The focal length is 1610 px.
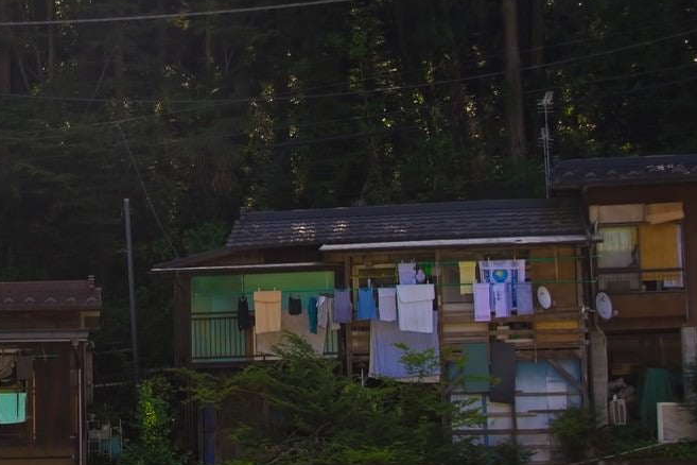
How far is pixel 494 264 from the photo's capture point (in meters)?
28.2

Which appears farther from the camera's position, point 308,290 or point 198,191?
point 198,191

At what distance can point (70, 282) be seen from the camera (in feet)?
92.3

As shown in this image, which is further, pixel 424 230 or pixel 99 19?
pixel 99 19

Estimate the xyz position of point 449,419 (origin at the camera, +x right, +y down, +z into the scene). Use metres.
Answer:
(1.56, 2.94, 25.74)

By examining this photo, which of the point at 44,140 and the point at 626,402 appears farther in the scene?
the point at 44,140

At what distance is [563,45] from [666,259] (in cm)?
1070

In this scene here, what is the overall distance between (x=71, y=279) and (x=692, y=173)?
12106mm

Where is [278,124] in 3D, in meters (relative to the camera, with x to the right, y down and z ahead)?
(-1.62, -2.50, 37.44)

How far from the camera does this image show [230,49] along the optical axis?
124ft

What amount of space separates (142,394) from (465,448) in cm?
574

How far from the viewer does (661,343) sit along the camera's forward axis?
2912 centimetres

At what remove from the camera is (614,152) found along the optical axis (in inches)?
1461

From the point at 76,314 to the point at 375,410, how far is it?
18.5ft

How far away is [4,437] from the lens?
85.7ft

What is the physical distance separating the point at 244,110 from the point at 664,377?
12543 mm

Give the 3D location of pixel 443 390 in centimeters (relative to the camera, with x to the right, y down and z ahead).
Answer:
(151, 253, 2630)

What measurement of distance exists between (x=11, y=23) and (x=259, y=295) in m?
11.1

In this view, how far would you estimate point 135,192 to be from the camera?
115 feet

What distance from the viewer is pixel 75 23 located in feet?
119

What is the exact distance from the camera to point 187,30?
37.4 m
